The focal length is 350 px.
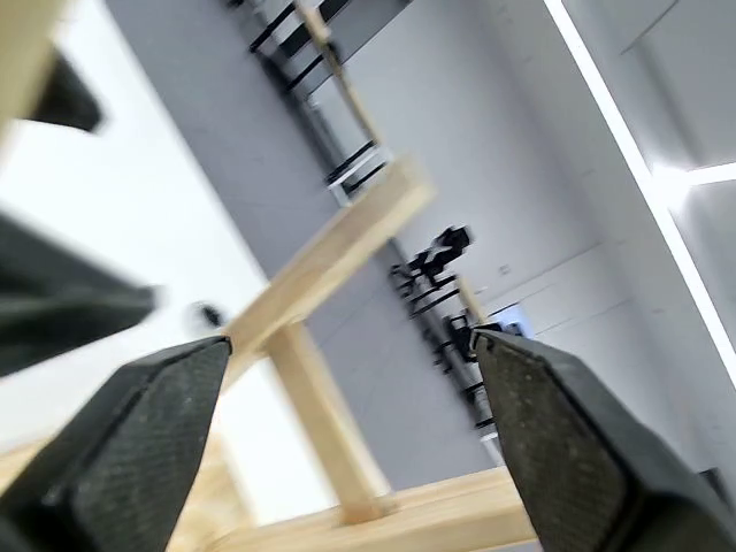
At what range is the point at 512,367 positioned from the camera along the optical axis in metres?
0.078

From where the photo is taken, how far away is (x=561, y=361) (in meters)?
0.068

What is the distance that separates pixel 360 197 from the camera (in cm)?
15.8

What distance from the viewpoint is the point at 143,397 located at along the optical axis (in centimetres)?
6.0

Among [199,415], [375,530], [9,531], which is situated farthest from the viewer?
[375,530]

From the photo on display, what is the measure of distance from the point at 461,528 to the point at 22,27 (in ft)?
0.581

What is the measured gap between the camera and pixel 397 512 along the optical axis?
0.499ft

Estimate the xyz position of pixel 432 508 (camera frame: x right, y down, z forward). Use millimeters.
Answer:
(28, 84, 142)

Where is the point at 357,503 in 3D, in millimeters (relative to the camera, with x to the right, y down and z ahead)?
(-4, 92, 159)

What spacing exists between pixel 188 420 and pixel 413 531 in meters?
0.101

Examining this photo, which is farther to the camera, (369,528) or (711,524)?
(369,528)

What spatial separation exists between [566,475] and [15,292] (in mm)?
124

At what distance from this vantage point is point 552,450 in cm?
6.4

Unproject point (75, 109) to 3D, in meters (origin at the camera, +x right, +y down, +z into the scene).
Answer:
(-0.105, -0.070, 0.126)

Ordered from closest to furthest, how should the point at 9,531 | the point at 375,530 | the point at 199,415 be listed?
the point at 9,531 → the point at 199,415 → the point at 375,530

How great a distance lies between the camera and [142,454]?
61 millimetres

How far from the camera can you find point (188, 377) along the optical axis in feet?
0.247

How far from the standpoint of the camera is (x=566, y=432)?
0.061 meters

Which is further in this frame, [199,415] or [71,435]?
[199,415]

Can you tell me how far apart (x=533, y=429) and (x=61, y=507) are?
0.078m

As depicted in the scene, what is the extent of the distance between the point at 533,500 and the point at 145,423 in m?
0.076
